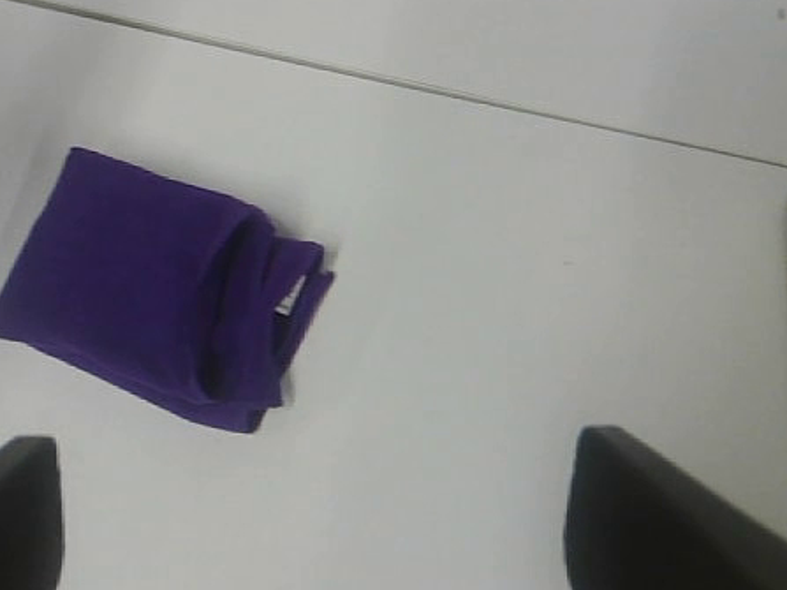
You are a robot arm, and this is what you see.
> What lateral offset do the fingertips have to make up to be aligned with the small white tag at pixel (x=284, y=307) in centimeters? Positive means left.
0.7
> Measured only along the gripper's pointing direction, how far away from the fingertips is the small white tag at pixel (x=284, y=307) in centimeters?
35.1
